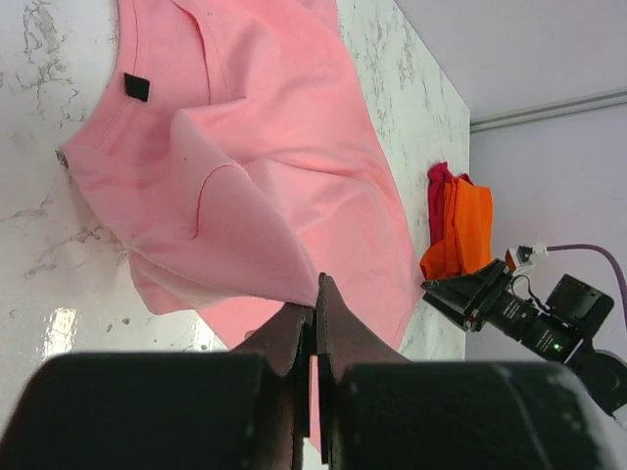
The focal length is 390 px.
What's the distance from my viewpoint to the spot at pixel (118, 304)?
Estimated at 262 mm.

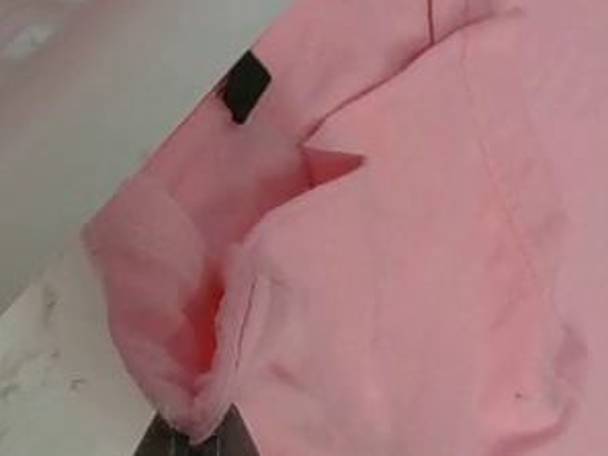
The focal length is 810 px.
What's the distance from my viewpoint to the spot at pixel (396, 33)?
Estimated at 263 mm.

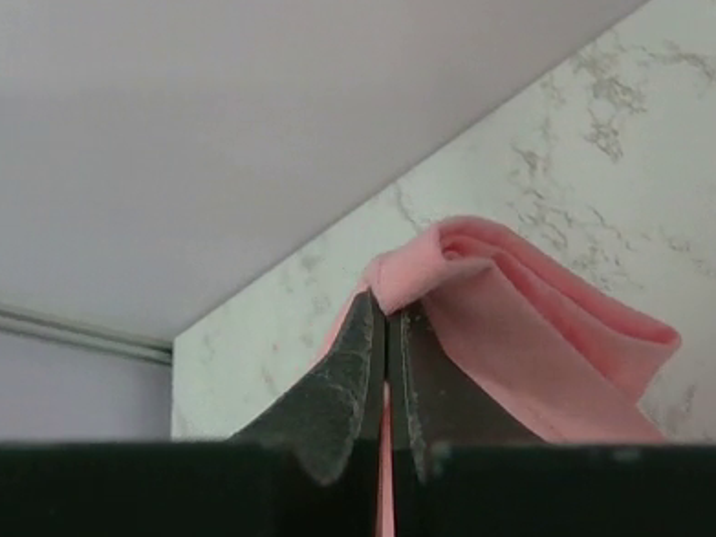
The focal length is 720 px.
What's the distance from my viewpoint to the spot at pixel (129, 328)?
Estimated at 1082 mm.

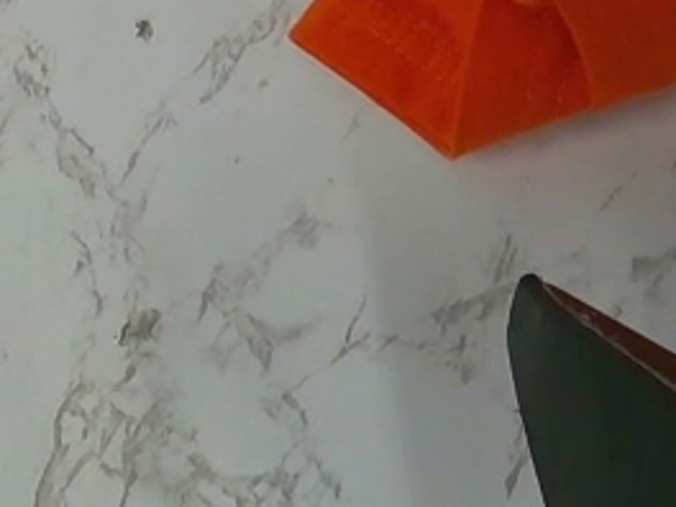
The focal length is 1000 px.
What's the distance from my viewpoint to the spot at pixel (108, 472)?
Estimated at 249 mm.

